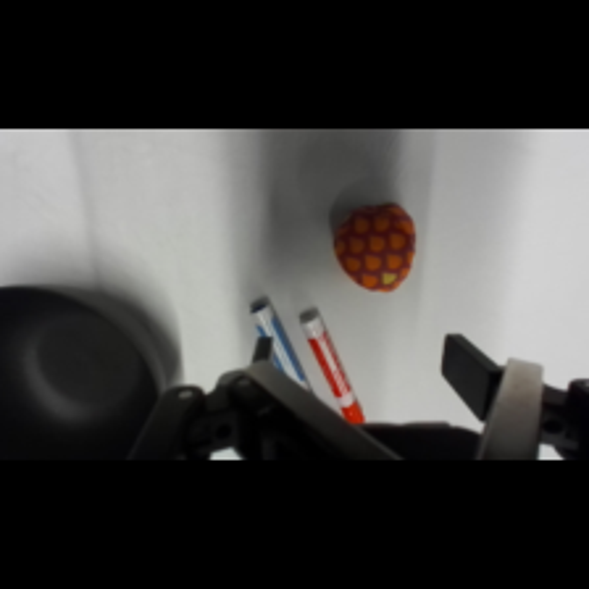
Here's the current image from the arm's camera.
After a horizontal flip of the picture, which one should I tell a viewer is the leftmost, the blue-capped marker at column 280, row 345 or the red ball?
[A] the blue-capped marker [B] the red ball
[B] the red ball
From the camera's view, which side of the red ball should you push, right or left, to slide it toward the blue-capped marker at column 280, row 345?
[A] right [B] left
[A] right
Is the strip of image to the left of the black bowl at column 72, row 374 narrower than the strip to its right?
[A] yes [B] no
[A] yes
